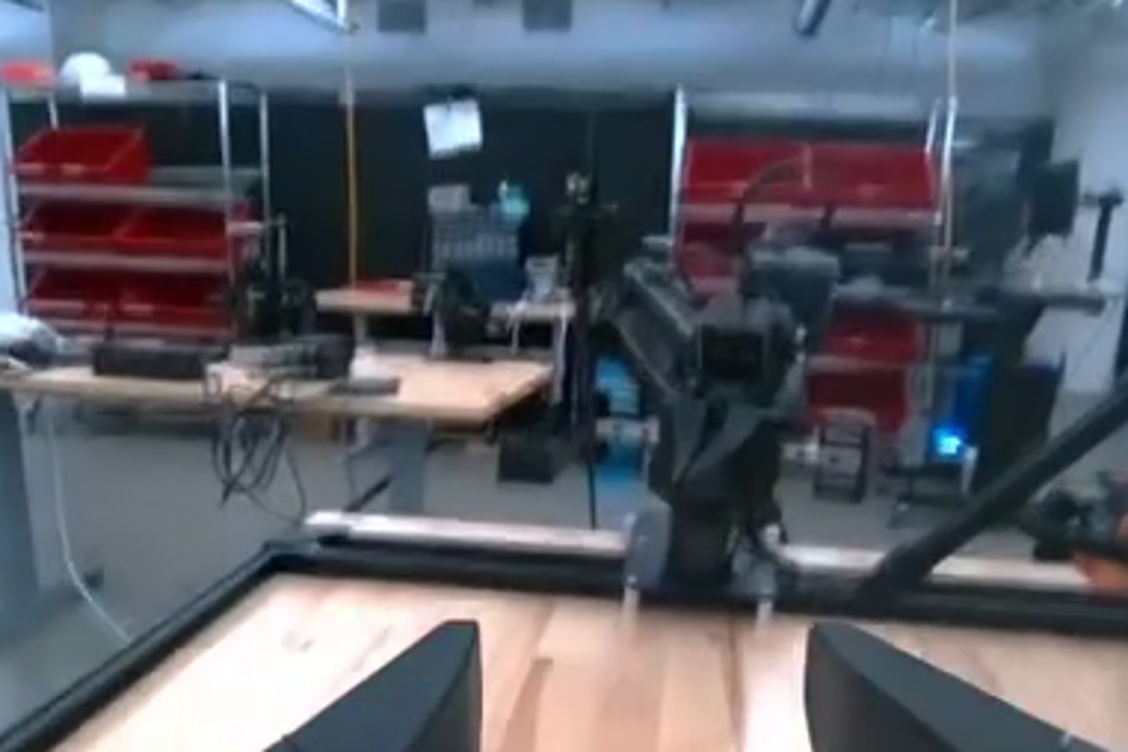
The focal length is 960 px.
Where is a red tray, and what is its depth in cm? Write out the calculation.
Location: (90, 152)
Edge pixels: (19, 153), (146, 153)
Size in the image = 146 - 19 = 127 px
True size ≈ 72.9 cm
Depth = focal length × true size / size in the image = 960 × 72.9 / 127 = 551.1 cm
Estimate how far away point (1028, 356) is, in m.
3.66
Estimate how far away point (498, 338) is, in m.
3.57
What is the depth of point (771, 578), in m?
0.81
